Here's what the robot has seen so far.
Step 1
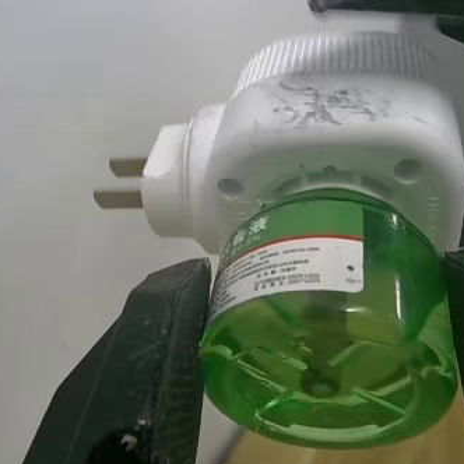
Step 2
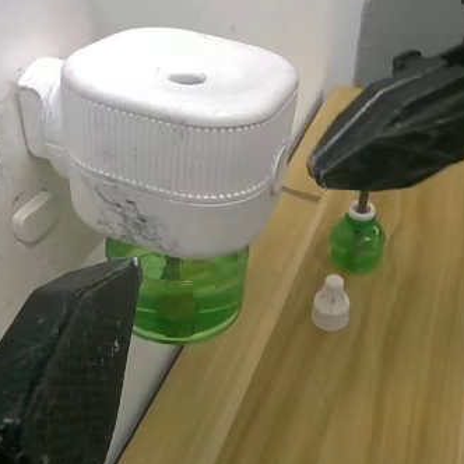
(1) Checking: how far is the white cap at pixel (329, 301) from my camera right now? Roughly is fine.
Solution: 38 cm, roughly.
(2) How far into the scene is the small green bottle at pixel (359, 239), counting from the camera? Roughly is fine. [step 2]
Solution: 42 cm.
